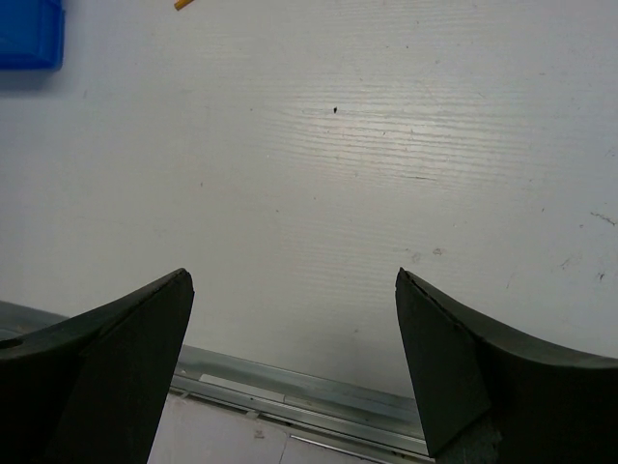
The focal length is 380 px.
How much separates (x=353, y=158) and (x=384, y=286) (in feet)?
0.31

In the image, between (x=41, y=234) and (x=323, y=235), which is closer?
(x=323, y=235)

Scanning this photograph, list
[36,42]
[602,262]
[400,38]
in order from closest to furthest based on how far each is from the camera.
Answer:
[602,262] < [400,38] < [36,42]

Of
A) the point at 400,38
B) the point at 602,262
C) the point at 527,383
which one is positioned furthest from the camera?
the point at 400,38

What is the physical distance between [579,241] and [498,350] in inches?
8.40

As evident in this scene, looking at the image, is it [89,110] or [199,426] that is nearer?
[199,426]

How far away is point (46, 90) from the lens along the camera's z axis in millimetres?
347

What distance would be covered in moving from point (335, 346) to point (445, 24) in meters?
0.24

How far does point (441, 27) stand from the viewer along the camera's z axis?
0.26m

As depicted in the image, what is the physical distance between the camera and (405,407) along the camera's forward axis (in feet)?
0.88

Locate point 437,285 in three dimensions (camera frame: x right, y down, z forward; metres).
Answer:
(0.089, 0.033, 0.260)

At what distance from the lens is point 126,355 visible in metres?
0.10

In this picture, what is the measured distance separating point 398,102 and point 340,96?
42 millimetres

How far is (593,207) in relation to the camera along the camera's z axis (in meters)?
0.23

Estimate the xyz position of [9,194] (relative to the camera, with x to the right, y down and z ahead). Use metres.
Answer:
(-0.290, -0.042, 0.361)

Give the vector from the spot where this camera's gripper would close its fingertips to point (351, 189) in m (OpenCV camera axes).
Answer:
(0.036, -0.051, 0.125)

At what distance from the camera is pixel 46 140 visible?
0.35 meters

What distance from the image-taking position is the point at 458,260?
0.26 meters

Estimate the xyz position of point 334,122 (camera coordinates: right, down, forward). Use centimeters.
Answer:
(1.8, -8.5, 27.7)

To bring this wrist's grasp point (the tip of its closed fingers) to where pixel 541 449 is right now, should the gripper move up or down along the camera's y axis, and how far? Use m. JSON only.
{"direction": "down", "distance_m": 0.018}

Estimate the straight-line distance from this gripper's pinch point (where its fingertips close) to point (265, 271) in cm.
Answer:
14.7

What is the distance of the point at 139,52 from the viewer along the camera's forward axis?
0.32 m

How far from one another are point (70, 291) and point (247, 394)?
19.1cm

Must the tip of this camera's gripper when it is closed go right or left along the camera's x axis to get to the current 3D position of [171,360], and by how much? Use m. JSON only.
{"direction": "left", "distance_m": 0.040}

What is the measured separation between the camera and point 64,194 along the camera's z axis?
0.34m

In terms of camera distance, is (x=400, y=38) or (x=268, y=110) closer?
(x=400, y=38)

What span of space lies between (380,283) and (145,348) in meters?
0.19
